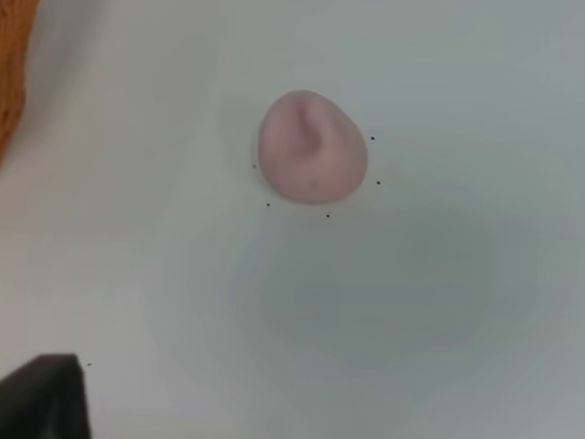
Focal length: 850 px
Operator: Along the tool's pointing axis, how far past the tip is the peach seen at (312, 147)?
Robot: 36 centimeters
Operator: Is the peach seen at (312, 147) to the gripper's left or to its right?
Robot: Left
